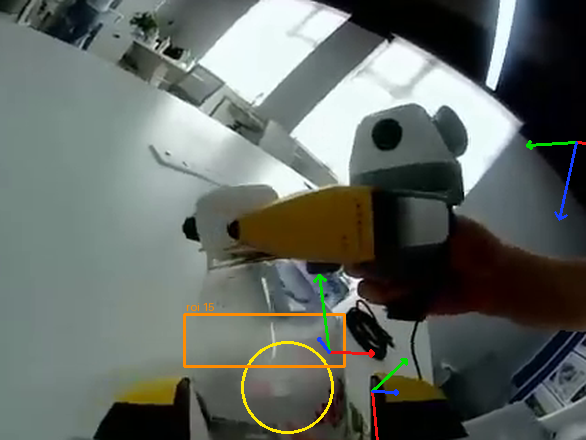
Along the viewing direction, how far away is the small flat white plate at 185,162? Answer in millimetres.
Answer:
462 mm
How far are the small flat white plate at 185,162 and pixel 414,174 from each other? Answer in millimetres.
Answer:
396 mm
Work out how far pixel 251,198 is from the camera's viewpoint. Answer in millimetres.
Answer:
100 mm
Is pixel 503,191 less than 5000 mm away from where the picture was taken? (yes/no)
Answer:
yes
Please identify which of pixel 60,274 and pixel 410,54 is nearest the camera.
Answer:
pixel 60,274
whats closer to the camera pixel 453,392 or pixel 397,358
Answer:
pixel 397,358
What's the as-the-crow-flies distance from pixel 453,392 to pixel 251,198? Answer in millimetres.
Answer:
2388 mm
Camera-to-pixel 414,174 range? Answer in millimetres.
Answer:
168 mm
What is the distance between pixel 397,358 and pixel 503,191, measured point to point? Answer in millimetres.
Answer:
2467 mm
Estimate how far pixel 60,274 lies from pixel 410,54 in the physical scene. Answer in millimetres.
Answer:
3615 mm
